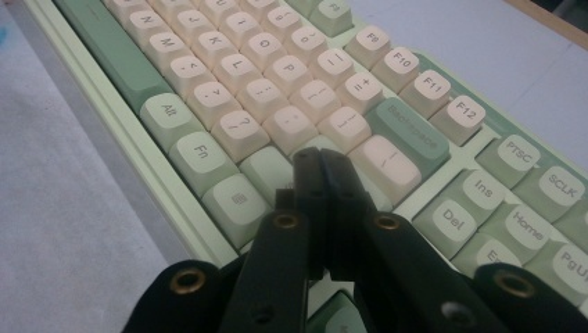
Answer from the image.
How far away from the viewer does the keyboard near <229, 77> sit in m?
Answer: 0.131 meters
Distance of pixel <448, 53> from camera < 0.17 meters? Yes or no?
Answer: No
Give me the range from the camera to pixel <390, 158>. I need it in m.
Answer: 0.119 meters
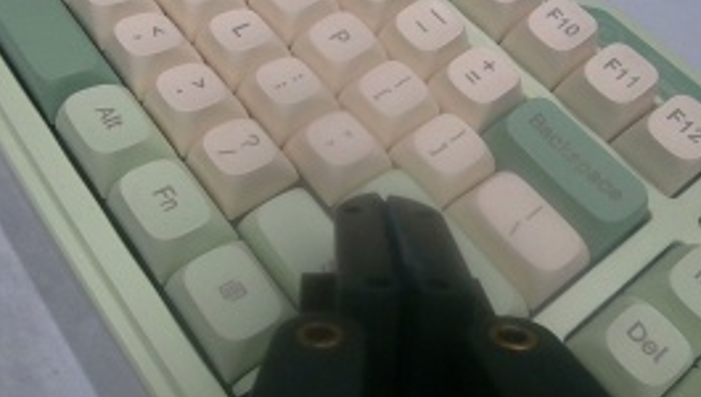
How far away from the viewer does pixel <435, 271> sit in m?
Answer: 0.079 meters
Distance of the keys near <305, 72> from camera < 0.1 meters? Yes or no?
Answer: No
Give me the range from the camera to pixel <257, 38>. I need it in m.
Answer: 0.135 meters
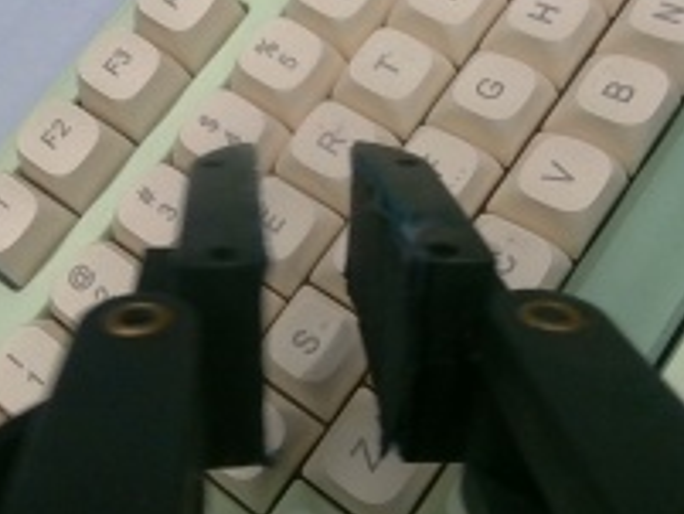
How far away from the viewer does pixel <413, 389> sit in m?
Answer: 0.087 meters
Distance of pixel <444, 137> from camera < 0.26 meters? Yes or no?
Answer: Yes
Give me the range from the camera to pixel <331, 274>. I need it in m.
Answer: 0.146 meters
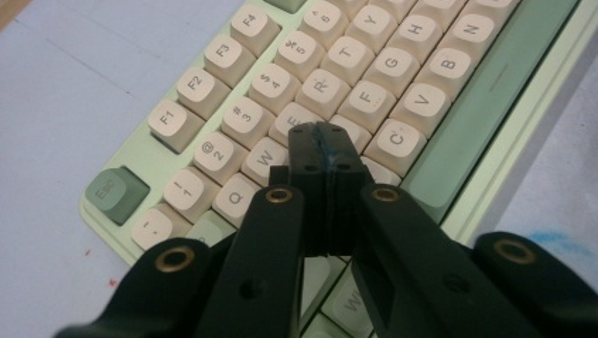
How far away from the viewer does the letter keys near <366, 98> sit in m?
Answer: 0.138 meters
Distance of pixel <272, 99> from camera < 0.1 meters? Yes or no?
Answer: No
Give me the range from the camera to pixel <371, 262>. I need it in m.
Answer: 0.080 meters
